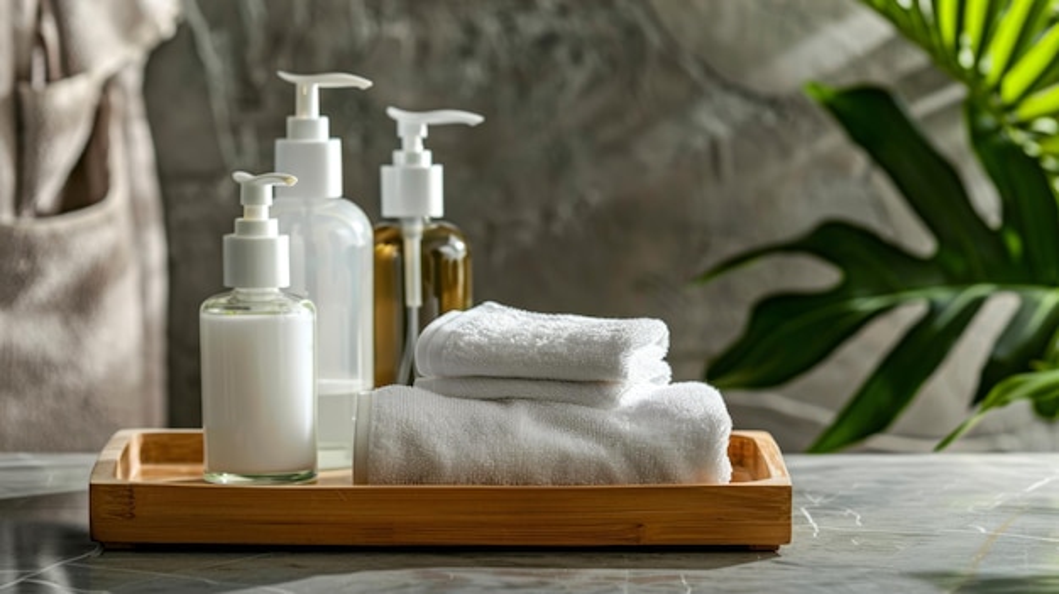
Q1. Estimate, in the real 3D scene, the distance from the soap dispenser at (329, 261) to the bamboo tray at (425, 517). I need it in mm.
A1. 170 millimetres.

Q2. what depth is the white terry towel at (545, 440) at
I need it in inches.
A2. 47 inches.

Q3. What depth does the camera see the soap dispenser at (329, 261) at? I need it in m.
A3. 1.29 metres.

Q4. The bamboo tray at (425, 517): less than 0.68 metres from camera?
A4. No.

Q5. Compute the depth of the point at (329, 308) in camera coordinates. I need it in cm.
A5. 130 centimetres.

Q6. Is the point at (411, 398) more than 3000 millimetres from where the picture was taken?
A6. No.

